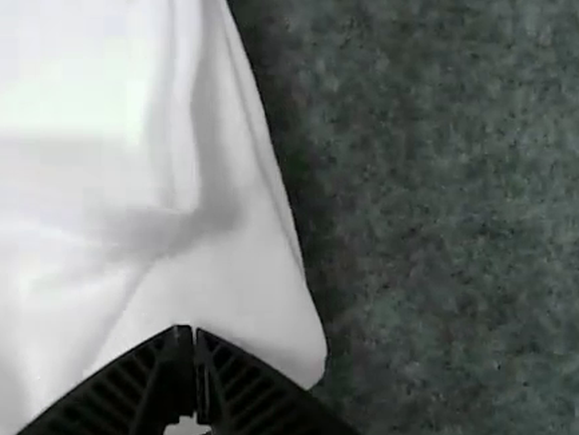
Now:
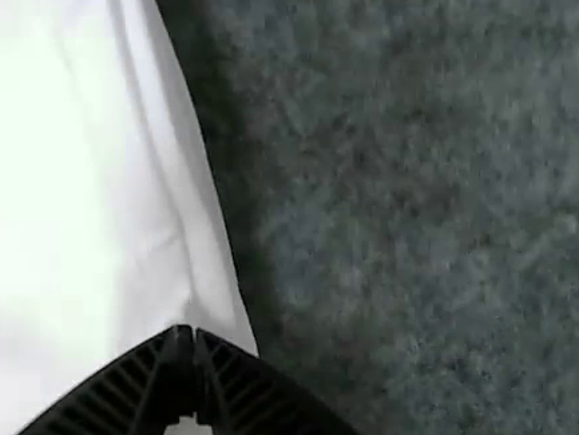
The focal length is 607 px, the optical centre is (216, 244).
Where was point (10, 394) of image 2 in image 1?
out of view
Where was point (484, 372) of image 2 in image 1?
out of view
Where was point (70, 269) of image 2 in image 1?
hidden
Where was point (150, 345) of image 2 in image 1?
on the gripper
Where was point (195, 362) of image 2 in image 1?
on the gripper
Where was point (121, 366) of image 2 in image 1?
on the gripper
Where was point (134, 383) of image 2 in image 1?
on the gripper
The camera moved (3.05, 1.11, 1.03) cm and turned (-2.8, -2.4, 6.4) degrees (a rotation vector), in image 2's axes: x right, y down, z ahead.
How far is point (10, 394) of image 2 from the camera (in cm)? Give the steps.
In image 1: out of view, so can't triangulate
Depth ≈ 15.0 cm
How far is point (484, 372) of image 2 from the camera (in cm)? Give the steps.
In image 1: out of view, so can't triangulate
Depth ≈ 17.1 cm
